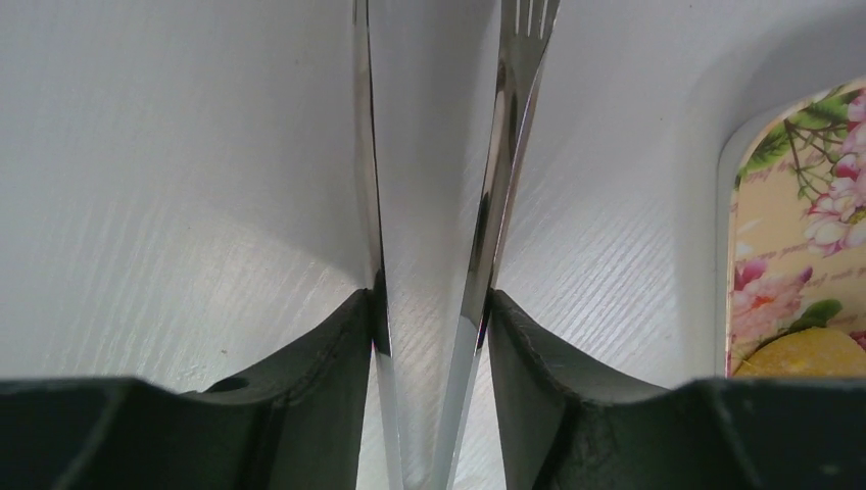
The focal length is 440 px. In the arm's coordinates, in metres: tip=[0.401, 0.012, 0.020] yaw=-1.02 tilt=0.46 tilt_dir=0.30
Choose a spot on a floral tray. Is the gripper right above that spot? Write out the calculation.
Floral tray: at (795, 332)
Spot straight below the gripper: (427, 282)
Offset right in the image ≈ 0.156 m
Offset up in the image ≈ -0.033 m
Image right, in the arm's axes = (cos(yaw), sin(yaw)) = (cos(-1.02), sin(-1.02)) = (0.523, -0.852)
Image up, in the arm's axes = (-sin(yaw), cos(yaw)) = (0.852, 0.523)
Move = offset right × image right + offset up × image up = 0.156 × (0.523, -0.852) + (-0.033) × (0.852, 0.523) = (0.053, -0.150) m
Goal = tip + move = (0.401, 0.012) + (0.053, -0.150) = (0.454, -0.138) m
Distance to move = √(0.053² + (-0.150)²) = 0.159 m
Lined up (within 0.02 m)? 0.159 ≥ 0.02, so no
